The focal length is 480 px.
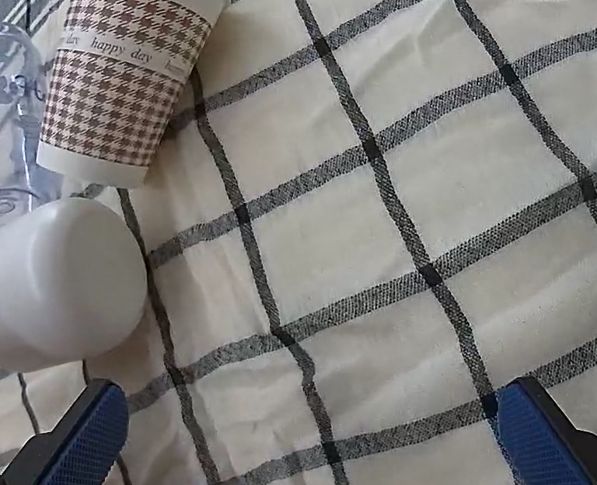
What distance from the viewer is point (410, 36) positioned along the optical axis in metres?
0.169

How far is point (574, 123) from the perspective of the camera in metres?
0.140

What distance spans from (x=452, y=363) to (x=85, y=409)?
11.1cm

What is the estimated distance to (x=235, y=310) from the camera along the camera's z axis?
0.599ft

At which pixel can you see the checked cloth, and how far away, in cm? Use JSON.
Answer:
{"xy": [462, 151], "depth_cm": 15.6}

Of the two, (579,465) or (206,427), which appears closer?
(579,465)

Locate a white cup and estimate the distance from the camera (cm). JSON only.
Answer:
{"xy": [54, 291], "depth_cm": 15.3}

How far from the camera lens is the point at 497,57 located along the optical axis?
154mm

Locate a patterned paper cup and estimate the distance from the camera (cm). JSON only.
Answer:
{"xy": [131, 70], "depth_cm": 16.5}

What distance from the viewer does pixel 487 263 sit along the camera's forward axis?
0.484 feet

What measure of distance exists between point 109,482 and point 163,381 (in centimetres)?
6.6

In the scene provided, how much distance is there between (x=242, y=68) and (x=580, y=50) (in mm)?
138

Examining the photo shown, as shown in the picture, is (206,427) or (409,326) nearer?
(409,326)

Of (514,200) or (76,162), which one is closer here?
(514,200)

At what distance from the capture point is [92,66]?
0.529 ft

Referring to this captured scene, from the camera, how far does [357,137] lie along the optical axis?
17.2cm

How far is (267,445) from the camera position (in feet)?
0.551

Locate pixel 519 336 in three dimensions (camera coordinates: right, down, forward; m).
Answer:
(0.071, 0.030, 0.140)

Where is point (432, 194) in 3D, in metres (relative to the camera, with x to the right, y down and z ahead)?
(0.046, -0.016, 0.158)

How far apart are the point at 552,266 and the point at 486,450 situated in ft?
0.210
